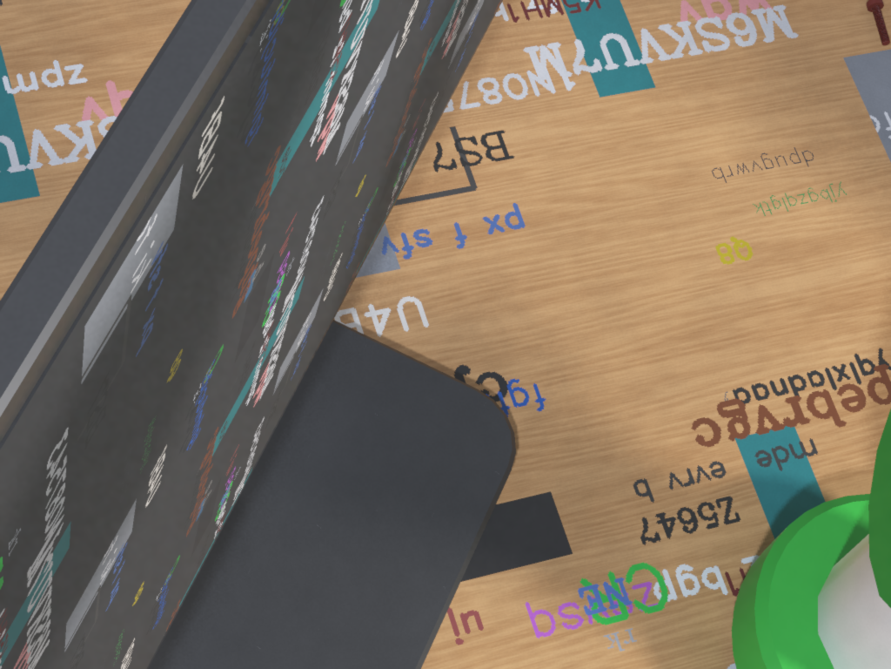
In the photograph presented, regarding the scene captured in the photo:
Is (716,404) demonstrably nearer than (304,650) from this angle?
No

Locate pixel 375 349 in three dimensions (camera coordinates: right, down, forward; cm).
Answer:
(-2.7, 0.6, 77.2)

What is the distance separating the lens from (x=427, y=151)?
0.83 m

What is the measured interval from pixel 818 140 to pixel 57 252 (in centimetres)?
65.1

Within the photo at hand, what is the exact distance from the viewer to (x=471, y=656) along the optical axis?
2.412 feet

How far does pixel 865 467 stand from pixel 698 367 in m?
0.08

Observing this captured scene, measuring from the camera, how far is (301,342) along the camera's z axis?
1.963ft

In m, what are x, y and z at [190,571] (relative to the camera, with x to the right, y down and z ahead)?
(-0.077, 0.071, 0.594)

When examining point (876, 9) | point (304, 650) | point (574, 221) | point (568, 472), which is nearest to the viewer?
point (304, 650)

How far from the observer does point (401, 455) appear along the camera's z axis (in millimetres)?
755

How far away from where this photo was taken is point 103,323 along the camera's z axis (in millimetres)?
284

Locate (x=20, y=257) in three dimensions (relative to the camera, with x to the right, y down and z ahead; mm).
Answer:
(-166, -30, 772)

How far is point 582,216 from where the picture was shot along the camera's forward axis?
32.64 inches

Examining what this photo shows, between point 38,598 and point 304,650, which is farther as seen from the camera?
point 304,650

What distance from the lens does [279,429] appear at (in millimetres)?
750

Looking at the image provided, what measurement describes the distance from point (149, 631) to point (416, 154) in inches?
8.26

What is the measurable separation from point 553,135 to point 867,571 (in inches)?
9.87

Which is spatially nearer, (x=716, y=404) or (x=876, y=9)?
(x=716, y=404)

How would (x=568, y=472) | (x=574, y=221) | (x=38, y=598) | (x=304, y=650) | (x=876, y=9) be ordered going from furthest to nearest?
(x=876, y=9) → (x=574, y=221) → (x=568, y=472) → (x=304, y=650) → (x=38, y=598)

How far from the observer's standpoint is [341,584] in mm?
727

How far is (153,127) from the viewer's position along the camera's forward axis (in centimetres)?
27.1

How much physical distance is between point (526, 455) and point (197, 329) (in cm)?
41.1

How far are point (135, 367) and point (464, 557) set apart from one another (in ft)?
1.39
